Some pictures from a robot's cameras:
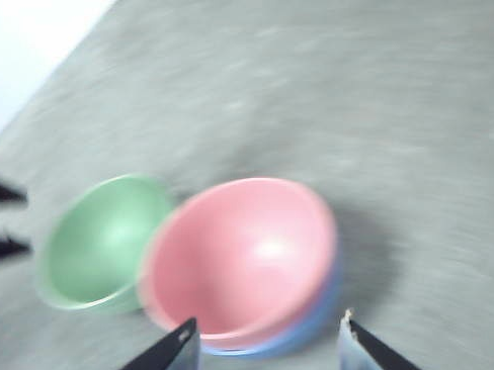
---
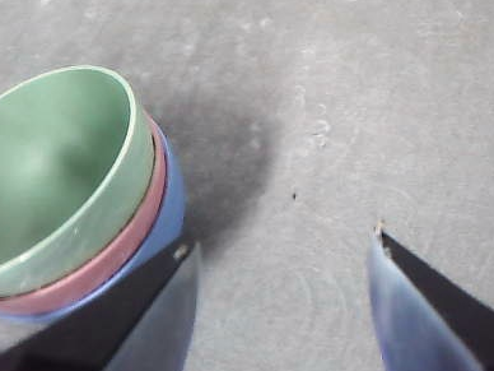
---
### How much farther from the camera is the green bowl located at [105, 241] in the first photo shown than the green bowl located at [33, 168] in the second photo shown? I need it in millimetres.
105 mm

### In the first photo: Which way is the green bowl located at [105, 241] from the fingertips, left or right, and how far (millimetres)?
left 179 mm

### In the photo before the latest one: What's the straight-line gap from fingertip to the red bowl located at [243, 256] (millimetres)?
282 mm

